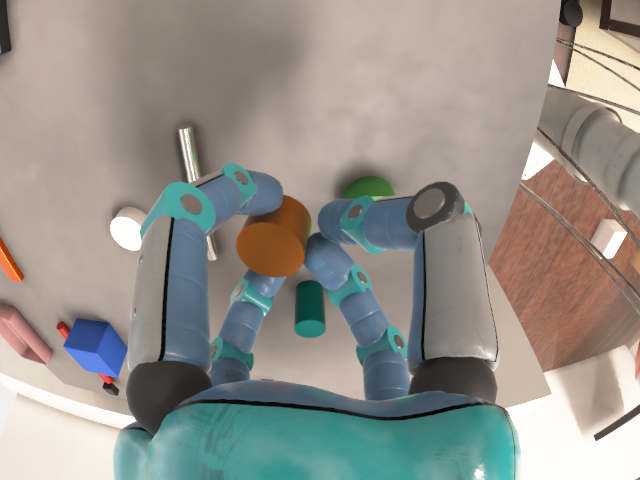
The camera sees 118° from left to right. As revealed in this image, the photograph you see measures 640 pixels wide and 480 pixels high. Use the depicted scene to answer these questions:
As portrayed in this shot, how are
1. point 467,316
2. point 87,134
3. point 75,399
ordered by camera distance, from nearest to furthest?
point 467,316 < point 87,134 < point 75,399

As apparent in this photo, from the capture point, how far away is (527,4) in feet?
0.422

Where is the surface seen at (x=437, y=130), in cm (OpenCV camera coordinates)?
(7.9, -7.3, 19.0)

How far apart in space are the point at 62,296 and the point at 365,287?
38.1cm

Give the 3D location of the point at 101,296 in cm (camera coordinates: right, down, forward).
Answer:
(-24.5, 6.3, 28.6)

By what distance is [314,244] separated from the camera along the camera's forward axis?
114mm

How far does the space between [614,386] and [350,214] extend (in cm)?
407.4

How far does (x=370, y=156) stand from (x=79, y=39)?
8.68 inches

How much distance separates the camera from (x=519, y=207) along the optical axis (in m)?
1.138

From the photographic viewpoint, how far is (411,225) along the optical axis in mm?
71

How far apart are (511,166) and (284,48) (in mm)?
184

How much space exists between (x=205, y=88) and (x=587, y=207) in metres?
1.702

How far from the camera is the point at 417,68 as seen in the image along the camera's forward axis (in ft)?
0.539

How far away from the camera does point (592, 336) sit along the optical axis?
2033mm

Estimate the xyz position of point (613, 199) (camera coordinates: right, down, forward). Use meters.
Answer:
(0.507, -0.070, 0.365)

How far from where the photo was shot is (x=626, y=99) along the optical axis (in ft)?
2.513

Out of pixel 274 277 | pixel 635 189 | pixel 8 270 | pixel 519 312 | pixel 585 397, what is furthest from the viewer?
pixel 585 397

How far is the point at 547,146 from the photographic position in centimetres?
52.5

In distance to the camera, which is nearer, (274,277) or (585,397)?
(274,277)

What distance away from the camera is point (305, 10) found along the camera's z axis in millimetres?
142

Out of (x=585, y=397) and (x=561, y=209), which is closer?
(x=561, y=209)

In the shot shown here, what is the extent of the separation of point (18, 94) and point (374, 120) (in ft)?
0.920

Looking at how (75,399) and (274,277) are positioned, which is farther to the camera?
(75,399)
